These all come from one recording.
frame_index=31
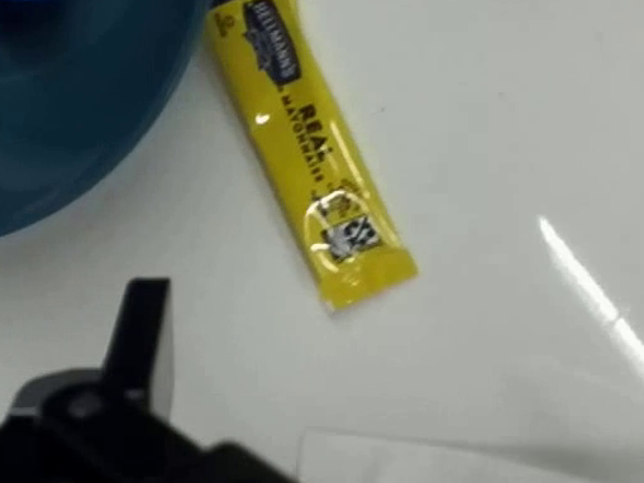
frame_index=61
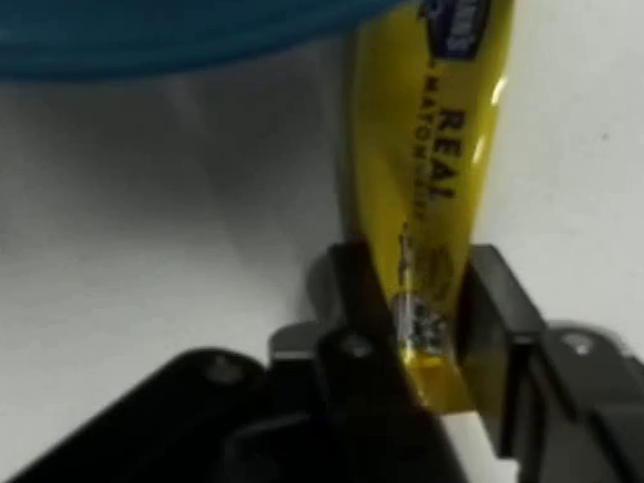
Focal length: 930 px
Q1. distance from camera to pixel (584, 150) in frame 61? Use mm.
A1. approx. 172 millimetres

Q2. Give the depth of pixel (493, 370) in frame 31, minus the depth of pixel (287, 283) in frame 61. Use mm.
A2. 120 millimetres

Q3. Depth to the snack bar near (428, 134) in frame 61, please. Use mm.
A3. approx. 160 millimetres

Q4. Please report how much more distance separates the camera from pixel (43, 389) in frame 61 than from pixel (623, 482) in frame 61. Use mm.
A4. approx. 73 millimetres

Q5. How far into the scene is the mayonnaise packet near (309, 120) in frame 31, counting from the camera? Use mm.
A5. approx. 262 millimetres

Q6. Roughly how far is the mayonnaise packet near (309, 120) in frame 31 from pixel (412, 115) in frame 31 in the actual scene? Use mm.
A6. approx. 30 millimetres

